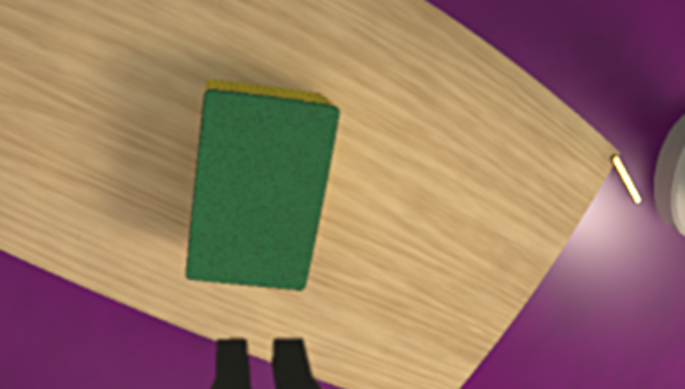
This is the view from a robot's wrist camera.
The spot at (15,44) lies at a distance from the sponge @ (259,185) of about 5.6 inches.
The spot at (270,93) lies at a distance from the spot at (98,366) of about 8.0 inches.
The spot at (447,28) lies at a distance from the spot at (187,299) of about 8.1 inches.
